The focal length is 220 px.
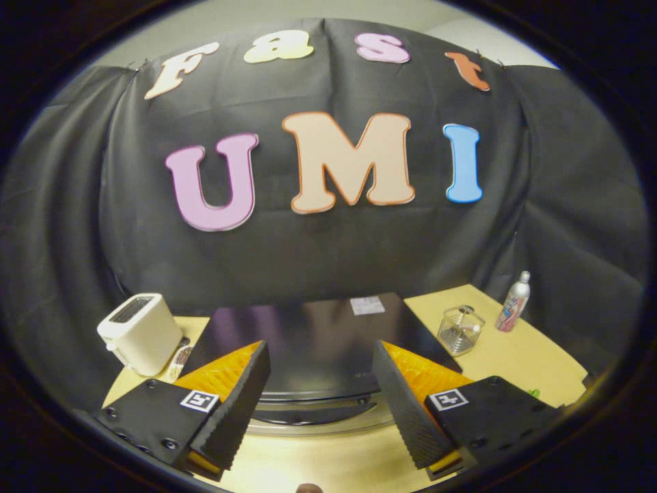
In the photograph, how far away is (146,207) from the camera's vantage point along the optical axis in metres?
0.52

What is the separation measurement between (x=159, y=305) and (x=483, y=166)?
1084mm

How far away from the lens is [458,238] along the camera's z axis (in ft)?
2.24

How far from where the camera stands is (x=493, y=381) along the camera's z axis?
0.195 feet

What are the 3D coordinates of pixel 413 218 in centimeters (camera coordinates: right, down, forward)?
(25.6, -9.8, 64.4)

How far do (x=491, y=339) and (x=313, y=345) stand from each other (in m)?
0.47

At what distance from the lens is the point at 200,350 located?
0.23 meters

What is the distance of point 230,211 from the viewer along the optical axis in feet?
1.85

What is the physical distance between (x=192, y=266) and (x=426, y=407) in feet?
2.29

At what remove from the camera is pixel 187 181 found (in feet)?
1.71

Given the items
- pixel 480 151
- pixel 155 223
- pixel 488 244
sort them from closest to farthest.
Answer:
1. pixel 155 223
2. pixel 480 151
3. pixel 488 244

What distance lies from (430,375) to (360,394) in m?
0.12

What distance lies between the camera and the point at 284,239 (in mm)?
609

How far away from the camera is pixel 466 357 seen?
36.7 cm

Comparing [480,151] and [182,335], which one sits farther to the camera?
[480,151]

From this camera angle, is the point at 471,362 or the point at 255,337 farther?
the point at 471,362

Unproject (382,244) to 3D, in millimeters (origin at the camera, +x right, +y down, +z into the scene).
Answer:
(162, -9, 654)

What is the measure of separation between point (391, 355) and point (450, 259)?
700mm

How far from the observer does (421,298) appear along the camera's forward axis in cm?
66.0

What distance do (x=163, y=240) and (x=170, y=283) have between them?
0.543 ft

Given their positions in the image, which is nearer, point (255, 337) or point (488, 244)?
point (255, 337)

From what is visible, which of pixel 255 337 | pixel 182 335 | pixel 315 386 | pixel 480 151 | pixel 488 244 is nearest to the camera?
pixel 315 386

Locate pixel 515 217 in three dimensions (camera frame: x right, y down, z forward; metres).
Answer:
(0.787, -0.152, 0.693)
